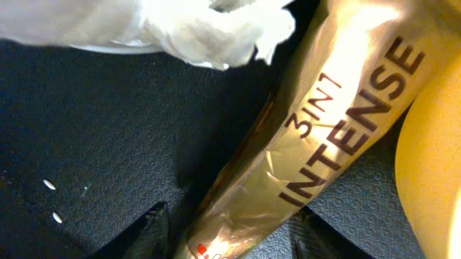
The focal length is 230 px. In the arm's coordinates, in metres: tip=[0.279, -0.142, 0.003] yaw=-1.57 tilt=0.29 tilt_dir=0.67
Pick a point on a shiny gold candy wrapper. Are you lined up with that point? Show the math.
Shiny gold candy wrapper: at (333, 75)
Where the gripper would land: (228, 212)
Gap right in the picture ~ 0.032 m
Gap up in the picture ~ 0.055 m
Picture right, in the arm's axes = (cos(yaw), sin(yaw)) = (cos(-1.57), sin(-1.57)) = (0.001, -1.000)
Picture up, in the arm's axes = (-sin(yaw), cos(yaw)) = (1.000, 0.001)
Move = gap right * picture right + gap up * picture up = 0.032 * (0.001, -1.000) + 0.055 * (1.000, 0.001) = (0.055, -0.032) m
Target = tip + move = (0.279, -0.142) + (0.055, -0.032) = (0.334, -0.174) m
Length of the move = sqrt(0.055**2 + (-0.032)**2) = 0.064 m
Lined up (within 0.02 m)? 0.064 >= 0.02, so no
